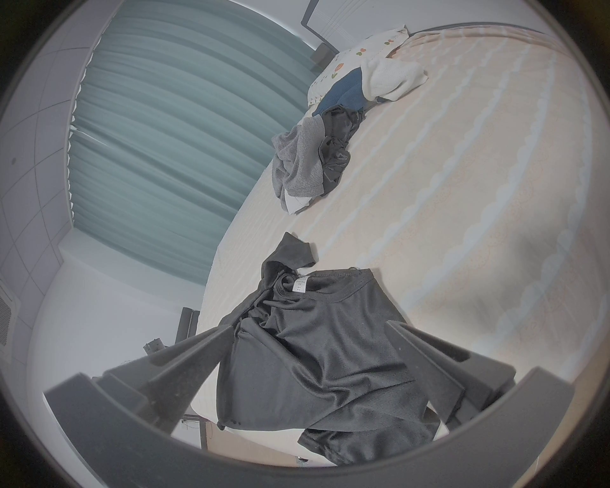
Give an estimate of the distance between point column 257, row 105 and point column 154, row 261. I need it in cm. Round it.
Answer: 252 centimetres
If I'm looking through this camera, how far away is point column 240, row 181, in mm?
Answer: 1526 millimetres
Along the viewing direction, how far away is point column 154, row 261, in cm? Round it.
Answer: 196 centimetres
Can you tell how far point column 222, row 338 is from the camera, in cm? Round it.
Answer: 8 centimetres
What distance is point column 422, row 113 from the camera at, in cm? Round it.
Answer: 20 centimetres
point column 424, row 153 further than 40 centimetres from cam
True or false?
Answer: false
